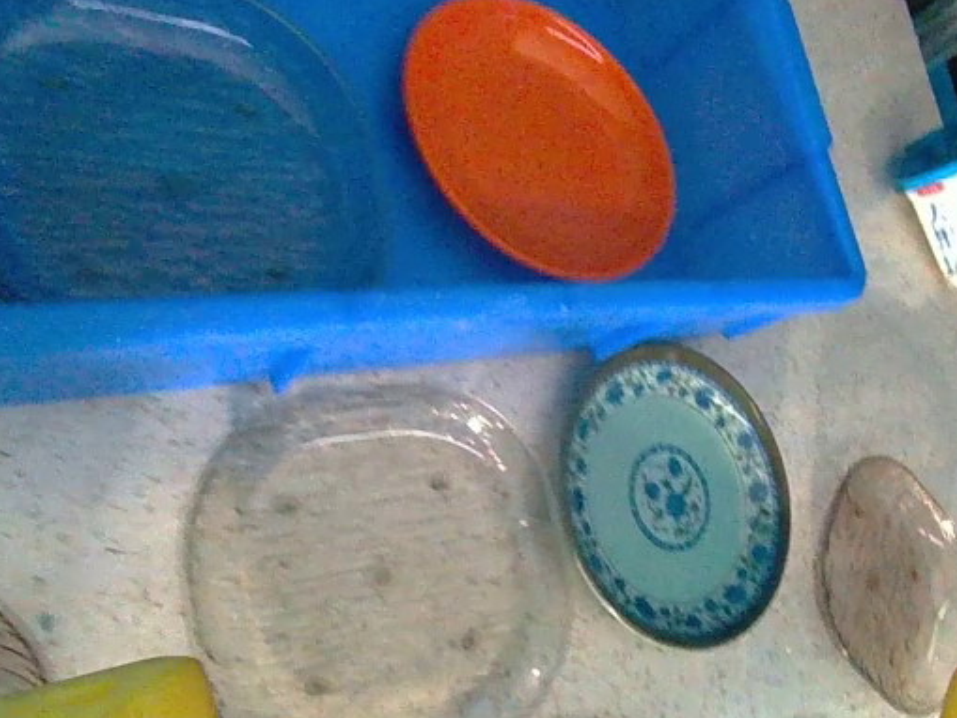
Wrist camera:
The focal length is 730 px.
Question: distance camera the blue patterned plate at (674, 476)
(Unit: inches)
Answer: About 14.8 inches.

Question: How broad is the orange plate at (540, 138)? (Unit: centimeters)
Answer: That'd be about 15.1 centimeters.

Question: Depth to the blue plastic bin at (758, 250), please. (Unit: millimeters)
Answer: It's 376 millimeters away.

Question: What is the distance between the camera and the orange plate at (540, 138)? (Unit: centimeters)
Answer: Roughly 36.5 centimeters from the viewpoint.

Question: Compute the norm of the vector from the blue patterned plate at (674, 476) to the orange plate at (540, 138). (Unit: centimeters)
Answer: I get 18.3 centimeters.

